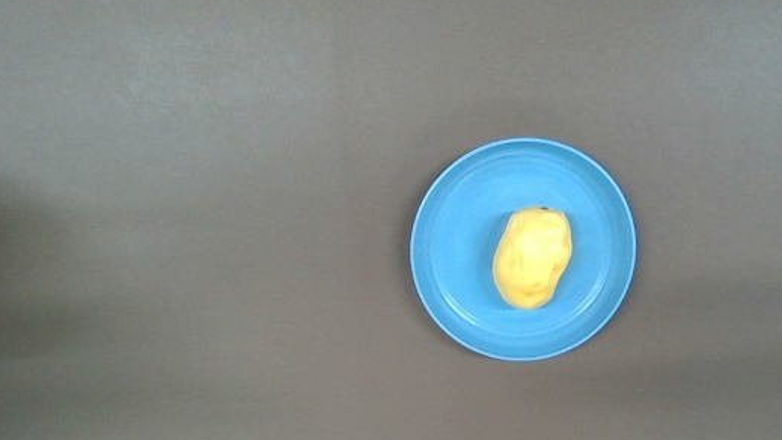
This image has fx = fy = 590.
Q1. Which item needs a wide doorway for the arm to carry it through, the yellow potato or the light-blue plate @ (452, 258)?
(A) the yellow potato
(B) the light-blue plate
A1. (B)

Q2. Is a right pan the correct fix for the yellow potato being off-centre?
(A) yes
(B) no
A2. (A)

Q3. If you moved each item into the custom-cut foam slot meant for the other, which would refuse to go in, the light-blue plate @ (452, 258) or the yellow potato?
(A) the light-blue plate
(B) the yellow potato
A3. (A)

Q4. Suppose the image is cut in two down the middle and only the right piece is saved. Is the yellow potato in the saved piece?
(A) yes
(B) no
A4. (A)

